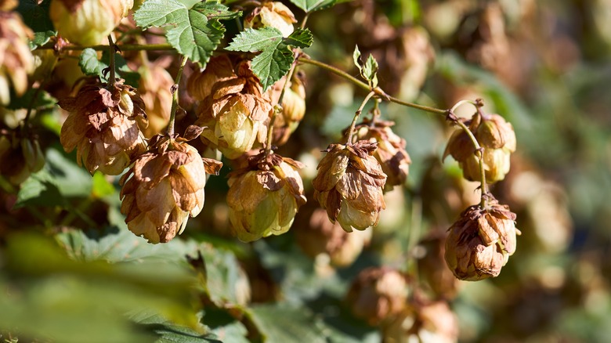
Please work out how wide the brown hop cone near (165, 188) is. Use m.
0.024 metres
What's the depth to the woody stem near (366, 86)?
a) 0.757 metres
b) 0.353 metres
b)
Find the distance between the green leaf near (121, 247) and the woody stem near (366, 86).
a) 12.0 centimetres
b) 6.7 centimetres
a)
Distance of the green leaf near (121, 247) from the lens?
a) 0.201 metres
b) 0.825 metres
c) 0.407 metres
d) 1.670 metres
c)
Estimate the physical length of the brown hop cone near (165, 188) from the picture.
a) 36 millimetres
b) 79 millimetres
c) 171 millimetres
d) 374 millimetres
a)
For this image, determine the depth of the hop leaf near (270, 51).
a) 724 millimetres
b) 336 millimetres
b)
